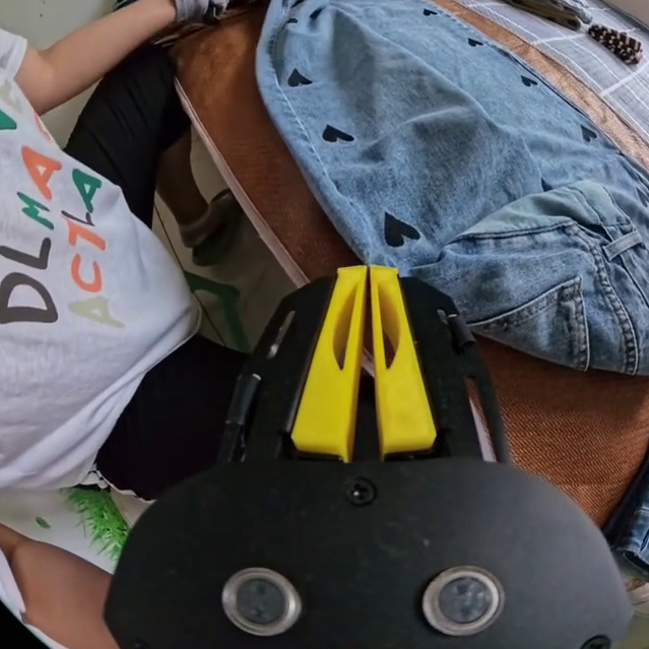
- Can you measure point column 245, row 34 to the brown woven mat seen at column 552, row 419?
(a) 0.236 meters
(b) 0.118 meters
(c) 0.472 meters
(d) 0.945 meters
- d
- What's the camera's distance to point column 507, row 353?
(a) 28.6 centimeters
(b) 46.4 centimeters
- a
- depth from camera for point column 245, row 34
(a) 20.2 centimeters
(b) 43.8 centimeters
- b
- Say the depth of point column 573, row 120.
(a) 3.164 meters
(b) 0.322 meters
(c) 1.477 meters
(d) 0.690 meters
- b
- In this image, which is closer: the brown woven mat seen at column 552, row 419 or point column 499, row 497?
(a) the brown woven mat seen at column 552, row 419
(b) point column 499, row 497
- b
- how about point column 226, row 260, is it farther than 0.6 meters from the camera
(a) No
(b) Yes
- b
